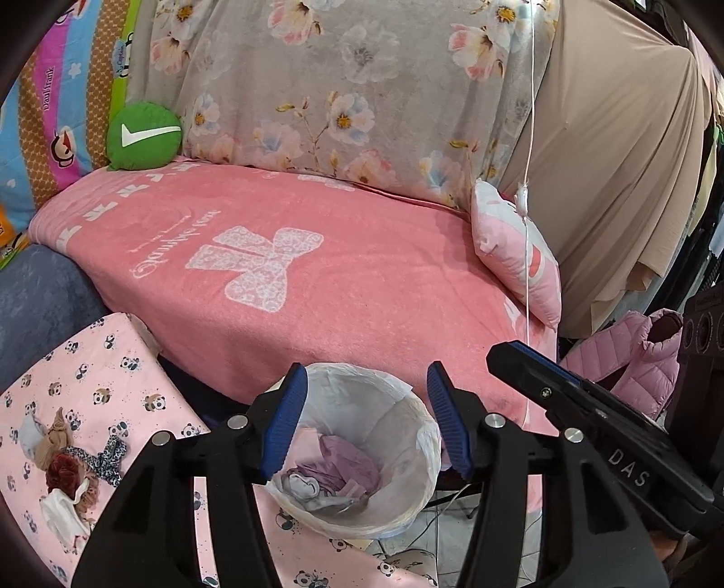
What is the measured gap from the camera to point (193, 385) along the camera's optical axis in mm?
498

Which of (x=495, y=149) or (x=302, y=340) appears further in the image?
(x=495, y=149)

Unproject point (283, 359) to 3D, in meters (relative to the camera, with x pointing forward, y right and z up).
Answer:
(0.403, -0.129, -0.096)

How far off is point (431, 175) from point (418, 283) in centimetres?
46.5

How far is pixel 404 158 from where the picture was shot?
31.60 inches

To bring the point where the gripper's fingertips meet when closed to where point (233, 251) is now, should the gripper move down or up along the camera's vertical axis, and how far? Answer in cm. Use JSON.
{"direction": "up", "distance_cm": 12.2}

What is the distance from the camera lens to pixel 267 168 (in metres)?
0.89

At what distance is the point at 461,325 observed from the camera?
499 mm

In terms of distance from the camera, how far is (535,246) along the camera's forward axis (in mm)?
609

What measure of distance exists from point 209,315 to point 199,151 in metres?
0.87

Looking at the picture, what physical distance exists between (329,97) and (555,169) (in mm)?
750

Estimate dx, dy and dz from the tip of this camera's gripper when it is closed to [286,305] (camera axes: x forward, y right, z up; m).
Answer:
(0.296, -0.129, 0.020)

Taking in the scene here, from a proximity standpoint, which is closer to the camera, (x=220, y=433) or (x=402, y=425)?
(x=220, y=433)

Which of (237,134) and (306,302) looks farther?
(237,134)

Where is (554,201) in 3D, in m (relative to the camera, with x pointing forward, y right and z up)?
(0.759, 0.639, 0.324)

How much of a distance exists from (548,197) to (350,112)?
0.70 meters

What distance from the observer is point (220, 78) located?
2.082 ft

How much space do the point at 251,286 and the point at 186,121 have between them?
916 mm

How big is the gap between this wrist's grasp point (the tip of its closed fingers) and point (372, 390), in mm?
296

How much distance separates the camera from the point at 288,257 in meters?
0.52

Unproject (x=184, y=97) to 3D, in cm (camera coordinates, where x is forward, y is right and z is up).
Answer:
(68.8, -71.3, 77.3)

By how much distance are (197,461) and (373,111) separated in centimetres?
89.5

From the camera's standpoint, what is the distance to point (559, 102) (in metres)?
0.51

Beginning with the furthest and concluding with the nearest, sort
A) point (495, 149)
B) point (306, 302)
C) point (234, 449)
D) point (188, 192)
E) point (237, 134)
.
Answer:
point (237, 134) → point (495, 149) → point (188, 192) → point (306, 302) → point (234, 449)

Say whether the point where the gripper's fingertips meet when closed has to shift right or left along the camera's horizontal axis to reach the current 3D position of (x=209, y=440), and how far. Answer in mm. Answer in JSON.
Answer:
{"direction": "left", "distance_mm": 51}

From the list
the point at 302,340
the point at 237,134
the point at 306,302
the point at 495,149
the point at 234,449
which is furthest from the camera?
the point at 237,134

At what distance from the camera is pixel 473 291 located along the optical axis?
587 millimetres
